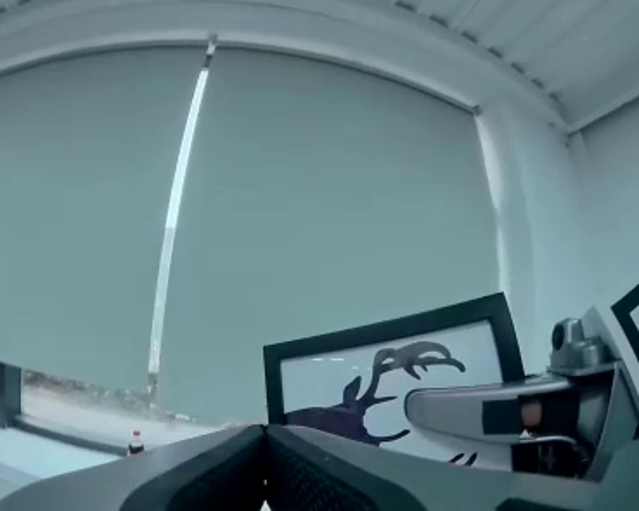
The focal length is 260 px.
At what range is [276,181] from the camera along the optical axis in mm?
1249

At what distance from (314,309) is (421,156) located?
44.86 inches

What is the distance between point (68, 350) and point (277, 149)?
1.392 m

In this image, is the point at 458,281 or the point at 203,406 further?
the point at 458,281

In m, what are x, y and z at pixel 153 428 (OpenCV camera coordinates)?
(-0.790, 0.846, 0.932)

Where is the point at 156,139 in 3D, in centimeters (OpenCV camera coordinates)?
(-77.9, -61.7, 112.3)

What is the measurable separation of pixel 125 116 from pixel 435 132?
1.849 meters

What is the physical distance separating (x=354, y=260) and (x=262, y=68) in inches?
49.19

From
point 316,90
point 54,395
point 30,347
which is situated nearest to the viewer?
point 30,347

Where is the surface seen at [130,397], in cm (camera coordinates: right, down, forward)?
(-90.2, 68.3, 93.6)

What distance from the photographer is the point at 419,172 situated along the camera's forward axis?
1544 mm

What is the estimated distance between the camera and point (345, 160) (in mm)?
1399

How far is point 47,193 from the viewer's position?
886 millimetres

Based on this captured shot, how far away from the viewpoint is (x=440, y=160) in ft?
5.355

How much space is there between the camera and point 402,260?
136.0cm

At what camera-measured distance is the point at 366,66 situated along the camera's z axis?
1.602 m

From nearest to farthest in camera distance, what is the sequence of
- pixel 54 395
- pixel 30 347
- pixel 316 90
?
pixel 30 347 → pixel 54 395 → pixel 316 90

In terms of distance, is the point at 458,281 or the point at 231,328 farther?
the point at 458,281

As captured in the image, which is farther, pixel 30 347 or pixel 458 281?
pixel 458 281

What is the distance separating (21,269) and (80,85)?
1164 mm

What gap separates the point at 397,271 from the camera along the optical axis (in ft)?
4.383

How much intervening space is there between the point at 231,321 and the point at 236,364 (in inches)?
7.41

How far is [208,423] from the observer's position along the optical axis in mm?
1029
